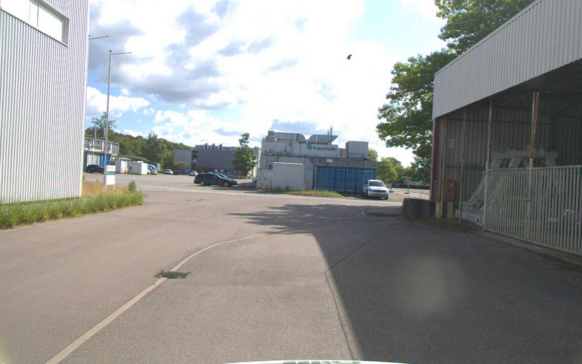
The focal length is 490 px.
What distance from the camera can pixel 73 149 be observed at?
19250mm

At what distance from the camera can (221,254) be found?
988 centimetres

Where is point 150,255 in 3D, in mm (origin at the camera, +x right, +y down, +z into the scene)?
(-2751, 1383, 9261)

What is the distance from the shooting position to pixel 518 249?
36.2 ft

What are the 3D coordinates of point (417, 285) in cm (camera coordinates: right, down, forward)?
(176, 147, 707)

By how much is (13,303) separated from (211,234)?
7.26m

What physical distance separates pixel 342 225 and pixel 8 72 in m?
11.3

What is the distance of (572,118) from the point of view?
20.0 meters

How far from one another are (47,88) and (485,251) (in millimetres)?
14879

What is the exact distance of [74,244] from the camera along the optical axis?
32.1 ft

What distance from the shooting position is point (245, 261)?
901 centimetres

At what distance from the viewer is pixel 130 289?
6716 mm

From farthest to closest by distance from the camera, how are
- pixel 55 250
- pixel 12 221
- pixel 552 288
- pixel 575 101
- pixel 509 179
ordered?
pixel 575 101 > pixel 509 179 > pixel 12 221 > pixel 55 250 > pixel 552 288

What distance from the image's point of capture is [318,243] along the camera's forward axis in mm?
11551

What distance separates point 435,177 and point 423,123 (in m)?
9.02

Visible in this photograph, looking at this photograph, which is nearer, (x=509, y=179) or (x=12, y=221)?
(x=12, y=221)

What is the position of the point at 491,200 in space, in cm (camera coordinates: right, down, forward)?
(587, 63, 1466)

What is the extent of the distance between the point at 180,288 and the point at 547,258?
727 centimetres

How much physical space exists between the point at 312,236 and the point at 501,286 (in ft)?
20.7

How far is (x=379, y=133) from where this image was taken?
3177cm

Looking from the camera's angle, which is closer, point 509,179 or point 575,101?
point 509,179

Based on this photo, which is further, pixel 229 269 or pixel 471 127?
pixel 471 127

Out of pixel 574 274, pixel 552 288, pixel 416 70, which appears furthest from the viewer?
pixel 416 70
